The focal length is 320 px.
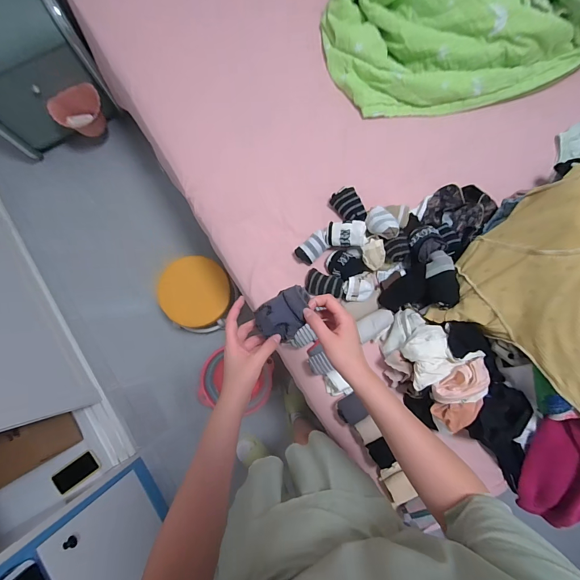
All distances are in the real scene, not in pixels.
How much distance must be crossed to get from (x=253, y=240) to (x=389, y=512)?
63.7 centimetres

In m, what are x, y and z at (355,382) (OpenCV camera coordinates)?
(0.084, 0.121, 0.404)

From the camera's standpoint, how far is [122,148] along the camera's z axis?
1.53 metres

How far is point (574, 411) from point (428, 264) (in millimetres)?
375

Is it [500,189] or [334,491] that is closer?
[334,491]

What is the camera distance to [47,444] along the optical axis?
1096 millimetres

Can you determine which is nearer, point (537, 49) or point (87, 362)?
point (537, 49)

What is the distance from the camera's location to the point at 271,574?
1.212 ft

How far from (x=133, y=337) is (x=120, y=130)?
947mm

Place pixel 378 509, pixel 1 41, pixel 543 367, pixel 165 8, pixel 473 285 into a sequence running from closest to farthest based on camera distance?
pixel 378 509
pixel 543 367
pixel 473 285
pixel 165 8
pixel 1 41

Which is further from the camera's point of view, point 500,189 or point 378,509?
point 500,189

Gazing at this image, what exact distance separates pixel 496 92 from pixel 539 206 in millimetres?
440

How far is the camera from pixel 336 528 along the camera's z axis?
1.387 feet

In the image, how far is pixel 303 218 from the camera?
2.690 feet

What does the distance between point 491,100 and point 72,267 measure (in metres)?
1.60

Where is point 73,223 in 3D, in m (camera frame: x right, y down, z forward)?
(-0.977, -0.290, 1.451)

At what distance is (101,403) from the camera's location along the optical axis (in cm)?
124.0

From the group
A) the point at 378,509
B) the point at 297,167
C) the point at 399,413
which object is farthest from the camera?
the point at 297,167

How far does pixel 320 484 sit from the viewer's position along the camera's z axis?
541 millimetres

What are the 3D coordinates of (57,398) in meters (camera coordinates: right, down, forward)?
(-0.832, 0.389, 1.097)

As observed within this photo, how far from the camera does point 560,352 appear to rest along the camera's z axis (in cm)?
56.3

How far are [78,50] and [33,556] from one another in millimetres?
1472

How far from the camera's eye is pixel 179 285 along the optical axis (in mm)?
1158
